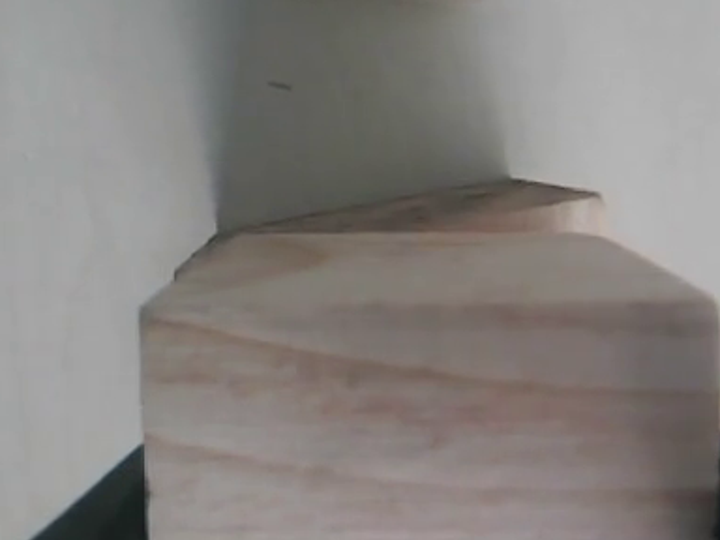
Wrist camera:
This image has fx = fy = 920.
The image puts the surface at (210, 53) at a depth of 23.4cm.
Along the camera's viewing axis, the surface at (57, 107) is 23.3cm out.
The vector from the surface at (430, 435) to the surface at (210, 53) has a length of 16.6cm.
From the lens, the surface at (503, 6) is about 23.7cm away.
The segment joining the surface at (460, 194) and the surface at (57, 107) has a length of 10.2cm.
